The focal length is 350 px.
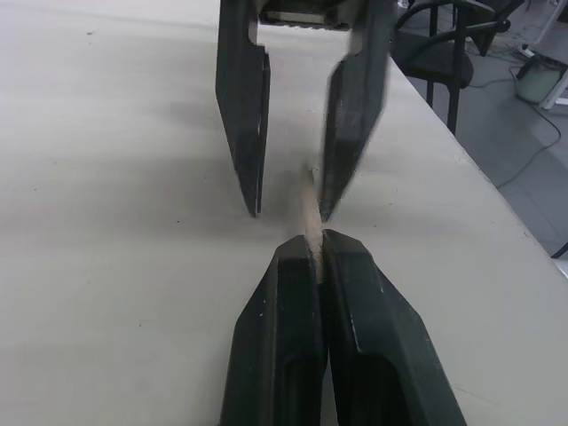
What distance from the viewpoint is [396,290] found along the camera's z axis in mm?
72

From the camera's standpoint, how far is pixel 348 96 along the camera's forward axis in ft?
0.320

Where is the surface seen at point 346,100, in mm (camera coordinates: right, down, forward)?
(17, -31, 97)

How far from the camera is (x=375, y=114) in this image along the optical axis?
0.099 meters

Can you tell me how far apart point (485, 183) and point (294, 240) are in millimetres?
105

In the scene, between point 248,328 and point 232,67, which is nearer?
point 248,328

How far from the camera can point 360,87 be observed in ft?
0.321

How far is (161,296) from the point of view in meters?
0.092

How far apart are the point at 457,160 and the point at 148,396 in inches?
5.81

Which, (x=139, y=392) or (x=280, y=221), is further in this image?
(x=280, y=221)

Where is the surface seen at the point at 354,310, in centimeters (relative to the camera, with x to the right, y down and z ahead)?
(1.3, 1.8, 6.4)

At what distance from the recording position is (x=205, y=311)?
91mm

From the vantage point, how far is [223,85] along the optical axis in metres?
0.100

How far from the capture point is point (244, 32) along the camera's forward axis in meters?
0.100

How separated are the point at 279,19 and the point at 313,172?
2.21 inches

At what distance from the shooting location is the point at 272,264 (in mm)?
76

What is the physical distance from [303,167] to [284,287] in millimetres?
67

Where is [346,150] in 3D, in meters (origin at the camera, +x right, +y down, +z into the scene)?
(0.017, -0.017, 0.100)

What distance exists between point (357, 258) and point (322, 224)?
0.036 m

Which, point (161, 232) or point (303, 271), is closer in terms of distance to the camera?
point (303, 271)

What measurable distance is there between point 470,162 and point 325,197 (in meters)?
0.090
